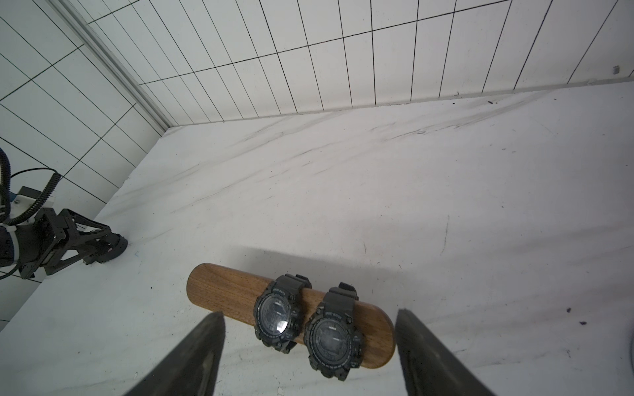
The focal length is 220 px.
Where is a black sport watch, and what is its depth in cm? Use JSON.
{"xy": [333, 340], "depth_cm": 19.6}
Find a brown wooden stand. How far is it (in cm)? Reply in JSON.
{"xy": [223, 289], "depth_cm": 27.2}
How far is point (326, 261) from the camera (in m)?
0.34
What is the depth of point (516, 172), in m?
0.33
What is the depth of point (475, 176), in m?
0.35
